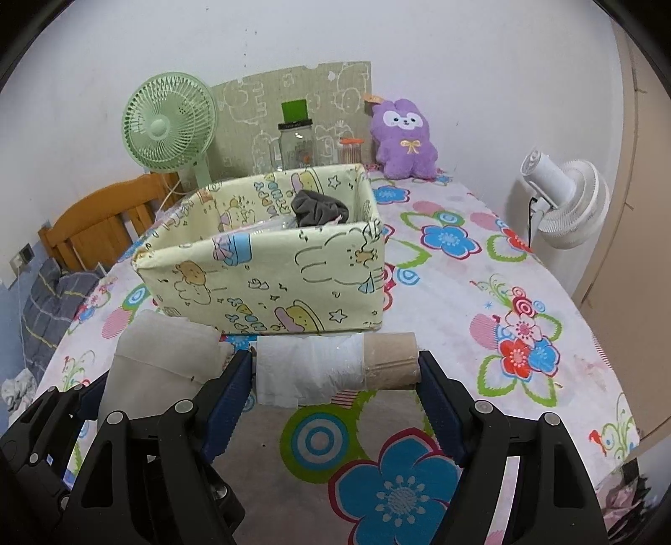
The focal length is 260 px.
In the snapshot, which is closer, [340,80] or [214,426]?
[214,426]

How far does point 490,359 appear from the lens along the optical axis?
175 mm

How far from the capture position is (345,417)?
159 millimetres

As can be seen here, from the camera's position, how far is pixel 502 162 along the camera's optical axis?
58.6 centimetres

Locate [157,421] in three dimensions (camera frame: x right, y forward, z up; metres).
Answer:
(-0.061, 0.065, -0.047)

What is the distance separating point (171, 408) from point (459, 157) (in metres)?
0.777

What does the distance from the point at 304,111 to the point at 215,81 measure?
11.59 inches

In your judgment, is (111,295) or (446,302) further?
(111,295)

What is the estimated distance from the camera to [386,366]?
0.361 feet

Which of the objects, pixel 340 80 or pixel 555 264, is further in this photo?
pixel 555 264

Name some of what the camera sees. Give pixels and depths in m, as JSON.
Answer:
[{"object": "nearly spent tissue roll", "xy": [336, 363], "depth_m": 0.115}, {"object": "white cloth pack", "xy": [163, 361], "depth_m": 0.111}]

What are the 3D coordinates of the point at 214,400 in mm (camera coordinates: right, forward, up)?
(-41, 76, -39)

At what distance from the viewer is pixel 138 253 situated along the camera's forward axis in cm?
16.2

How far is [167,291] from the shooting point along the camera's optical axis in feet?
0.578

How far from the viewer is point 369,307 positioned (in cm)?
18.9

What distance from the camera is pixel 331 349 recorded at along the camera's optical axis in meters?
0.120

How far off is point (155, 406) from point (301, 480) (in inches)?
3.81

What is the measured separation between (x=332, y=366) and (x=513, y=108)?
83.6cm
